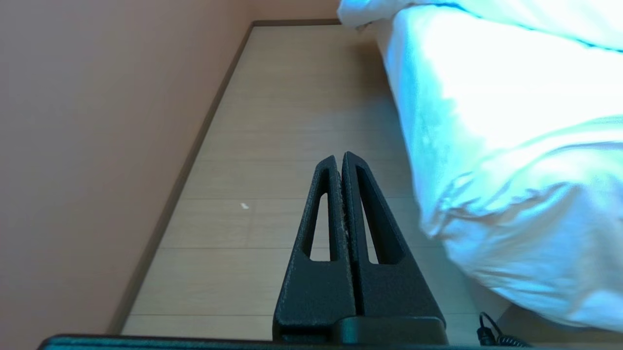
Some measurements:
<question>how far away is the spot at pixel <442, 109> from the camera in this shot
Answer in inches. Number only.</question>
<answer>19.9</answer>
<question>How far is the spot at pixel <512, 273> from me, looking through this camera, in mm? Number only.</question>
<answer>454</answer>
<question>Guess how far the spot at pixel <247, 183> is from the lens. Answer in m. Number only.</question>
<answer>1.109</answer>
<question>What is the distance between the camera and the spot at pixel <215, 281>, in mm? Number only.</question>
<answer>853</answer>
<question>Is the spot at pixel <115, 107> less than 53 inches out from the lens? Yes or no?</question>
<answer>Yes.</answer>
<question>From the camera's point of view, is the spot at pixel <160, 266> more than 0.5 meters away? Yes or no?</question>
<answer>Yes.</answer>
